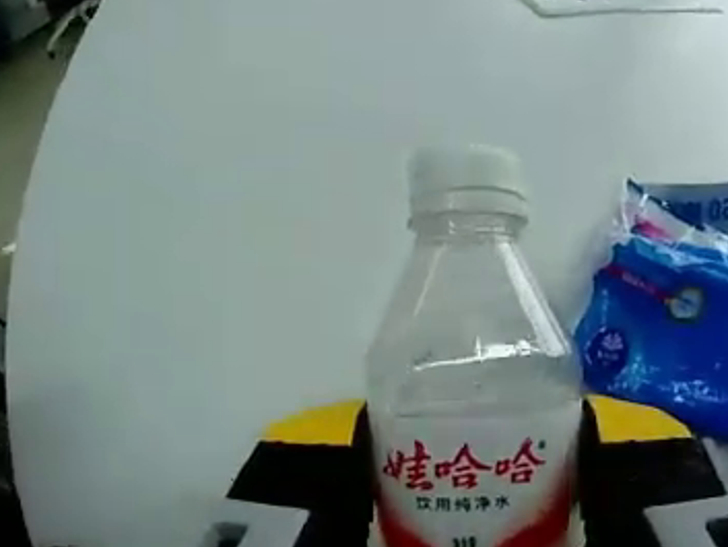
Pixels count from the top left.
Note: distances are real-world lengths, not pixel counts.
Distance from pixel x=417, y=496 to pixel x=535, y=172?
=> approximately 18.5 centimeters
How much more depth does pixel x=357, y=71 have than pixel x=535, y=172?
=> approximately 5.3 centimeters
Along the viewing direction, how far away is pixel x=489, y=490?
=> approximately 8.4 centimeters
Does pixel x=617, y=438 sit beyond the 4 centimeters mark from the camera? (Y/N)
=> Y
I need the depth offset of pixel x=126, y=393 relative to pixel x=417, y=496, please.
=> approximately 9.3 centimeters
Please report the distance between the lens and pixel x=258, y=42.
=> approximately 30.0 centimeters
